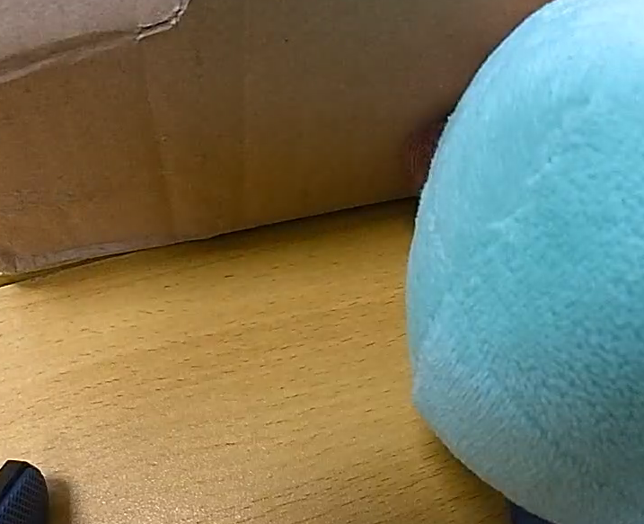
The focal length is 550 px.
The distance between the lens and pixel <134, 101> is 91 millimeters.
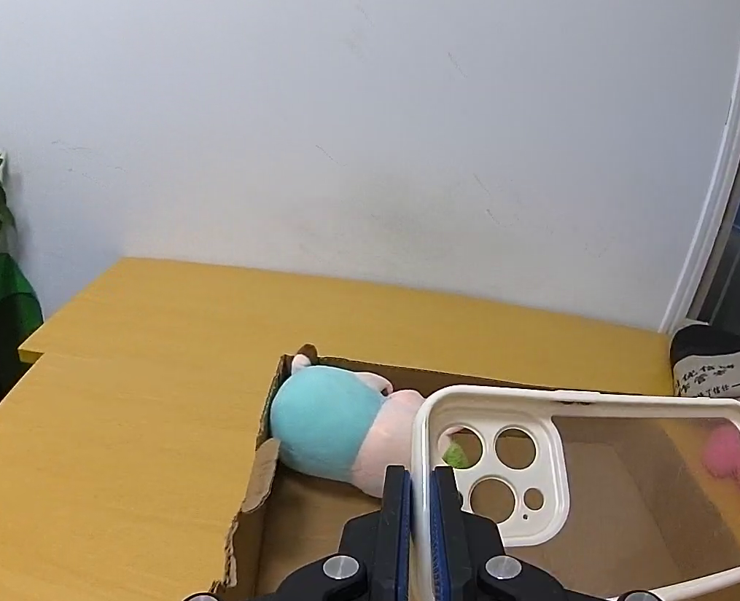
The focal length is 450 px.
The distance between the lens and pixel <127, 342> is 579 millimeters.
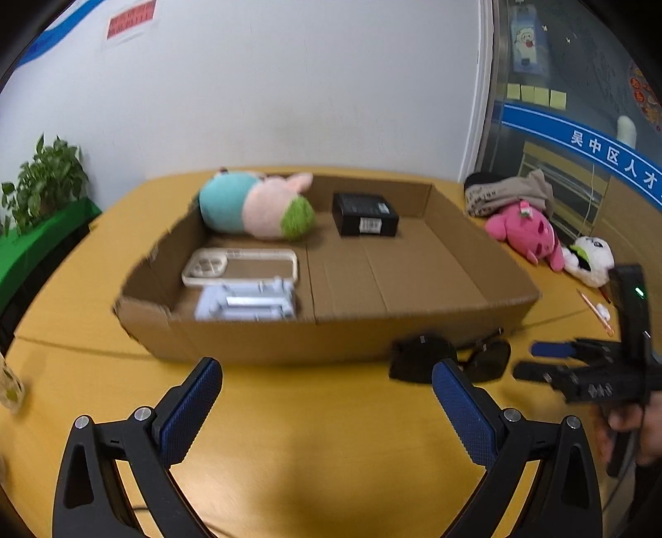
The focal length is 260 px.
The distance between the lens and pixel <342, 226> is 405 millimeters.
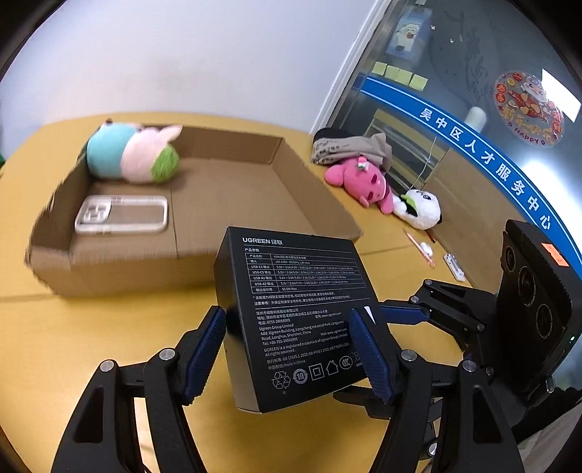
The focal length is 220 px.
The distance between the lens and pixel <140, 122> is 529 millimeters.
